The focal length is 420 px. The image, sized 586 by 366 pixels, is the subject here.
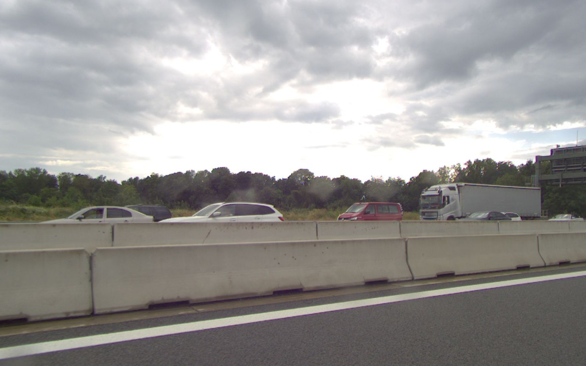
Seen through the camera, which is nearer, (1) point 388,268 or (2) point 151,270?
(2) point 151,270

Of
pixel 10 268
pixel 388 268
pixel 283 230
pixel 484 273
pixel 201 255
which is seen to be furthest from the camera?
pixel 283 230

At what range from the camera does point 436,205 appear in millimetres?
38774

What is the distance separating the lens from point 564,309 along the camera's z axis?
6.24 meters

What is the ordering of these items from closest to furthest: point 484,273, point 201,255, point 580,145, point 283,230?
1. point 201,255
2. point 484,273
3. point 283,230
4. point 580,145

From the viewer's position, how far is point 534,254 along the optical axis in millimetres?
11314

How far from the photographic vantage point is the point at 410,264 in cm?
866

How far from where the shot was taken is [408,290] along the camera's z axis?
7.04 meters

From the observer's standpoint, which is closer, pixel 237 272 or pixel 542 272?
pixel 237 272

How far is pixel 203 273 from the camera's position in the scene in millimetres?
6138

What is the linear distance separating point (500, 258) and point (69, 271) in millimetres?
9508

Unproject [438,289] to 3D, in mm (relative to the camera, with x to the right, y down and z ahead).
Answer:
(2465, 1746, 7259)

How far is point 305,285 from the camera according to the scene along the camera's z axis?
705 centimetres

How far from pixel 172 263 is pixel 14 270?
1.97 meters

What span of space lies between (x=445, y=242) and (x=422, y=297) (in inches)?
114

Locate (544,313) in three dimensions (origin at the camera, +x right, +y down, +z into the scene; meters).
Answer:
(3.44, 1.74, 5.96)

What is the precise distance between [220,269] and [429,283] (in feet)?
12.3

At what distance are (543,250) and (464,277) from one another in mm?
5194

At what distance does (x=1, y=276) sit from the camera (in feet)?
15.3

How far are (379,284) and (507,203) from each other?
136 ft

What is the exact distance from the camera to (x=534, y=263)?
11146 mm

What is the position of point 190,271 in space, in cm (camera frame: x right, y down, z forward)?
(-153, 126, 603)
